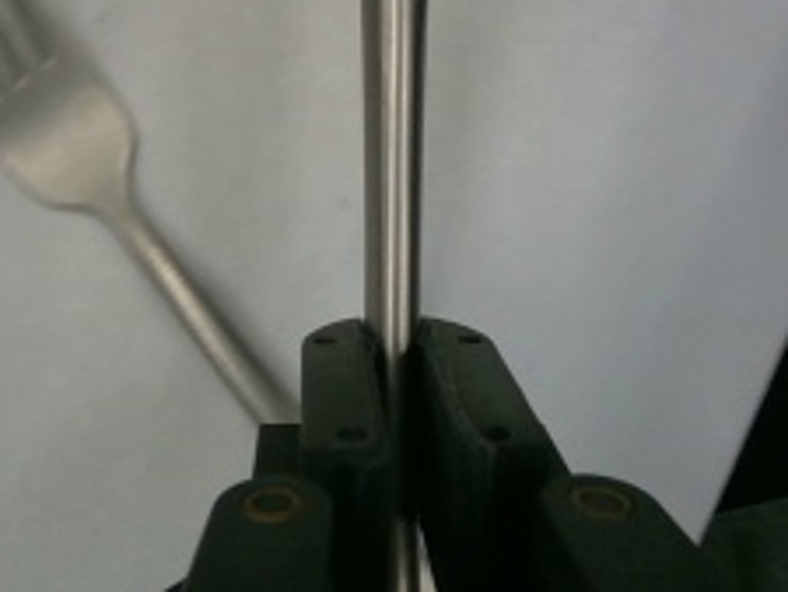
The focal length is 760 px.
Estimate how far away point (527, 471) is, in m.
0.07
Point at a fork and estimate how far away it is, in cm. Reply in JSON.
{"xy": [22, 82], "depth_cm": 13.9}
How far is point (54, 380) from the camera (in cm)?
13.8
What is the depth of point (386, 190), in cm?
9.0
